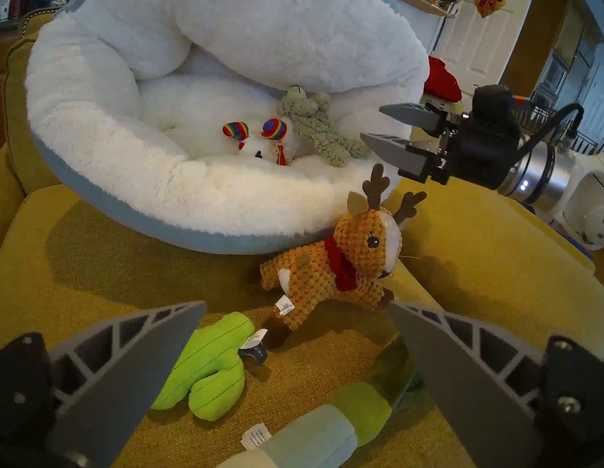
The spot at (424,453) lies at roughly twenty-one centimetres from the camera.
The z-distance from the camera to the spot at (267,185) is twenty-eight centimetres.
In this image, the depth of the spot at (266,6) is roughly twenty-six centimetres.
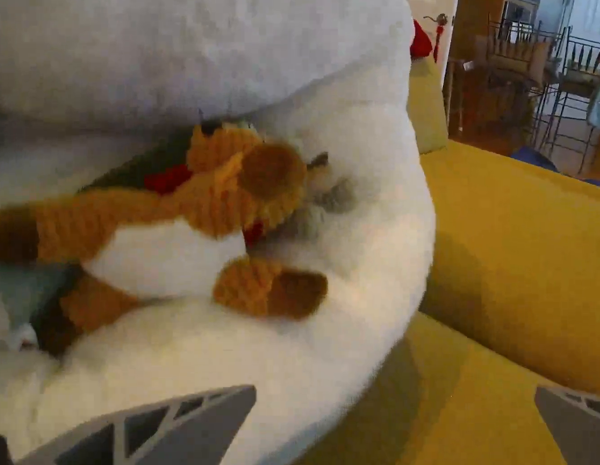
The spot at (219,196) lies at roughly twenty-two centimetres from the camera.
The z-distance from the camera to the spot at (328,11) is thirty-one centimetres.
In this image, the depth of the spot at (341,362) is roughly twenty-three centimetres.
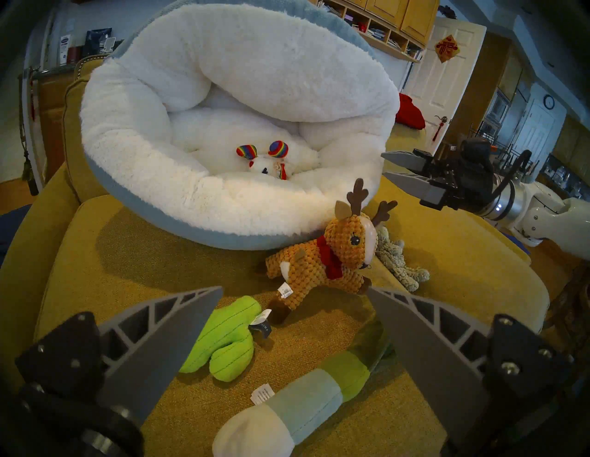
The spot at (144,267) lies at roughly twenty-nine centimetres from the camera.
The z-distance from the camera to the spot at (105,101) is twenty-three centimetres.
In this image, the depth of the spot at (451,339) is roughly seven centimetres.
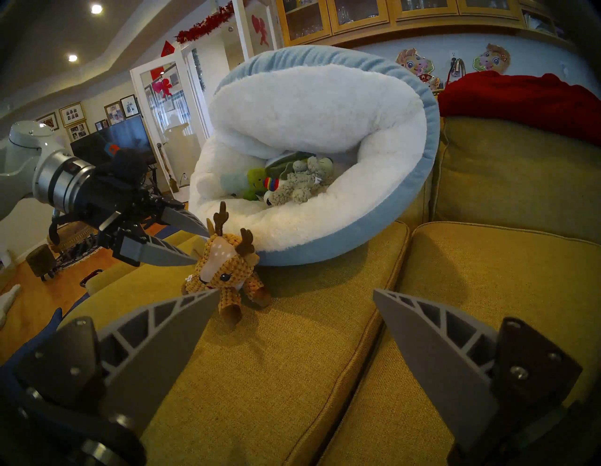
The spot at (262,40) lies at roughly one hundred sixty-four centimetres from the camera.
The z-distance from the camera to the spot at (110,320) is thirty-seven centimetres.
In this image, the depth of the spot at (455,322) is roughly seven centimetres.
